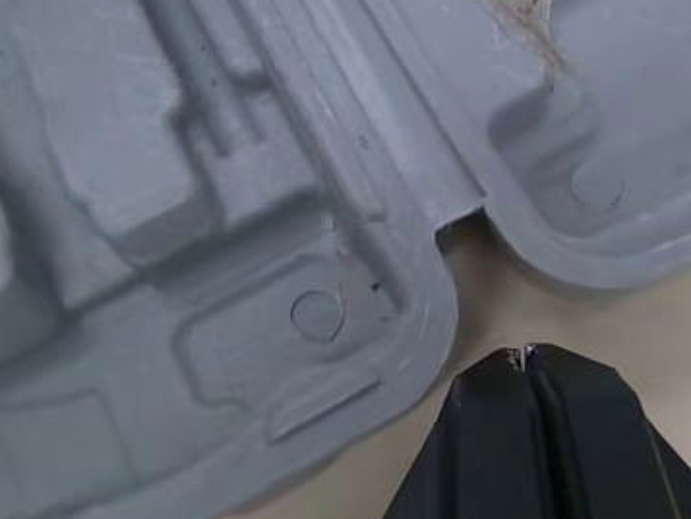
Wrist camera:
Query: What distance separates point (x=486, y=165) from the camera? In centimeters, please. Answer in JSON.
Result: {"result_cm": 10.0}
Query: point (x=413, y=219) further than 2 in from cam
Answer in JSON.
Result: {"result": true}
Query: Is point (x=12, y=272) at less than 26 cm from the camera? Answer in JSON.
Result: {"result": true}
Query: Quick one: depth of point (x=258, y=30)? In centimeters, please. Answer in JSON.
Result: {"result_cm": 11.8}
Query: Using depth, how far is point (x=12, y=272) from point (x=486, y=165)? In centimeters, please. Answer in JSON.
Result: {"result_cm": 6.6}
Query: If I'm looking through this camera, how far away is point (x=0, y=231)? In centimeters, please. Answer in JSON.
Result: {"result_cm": 11.3}
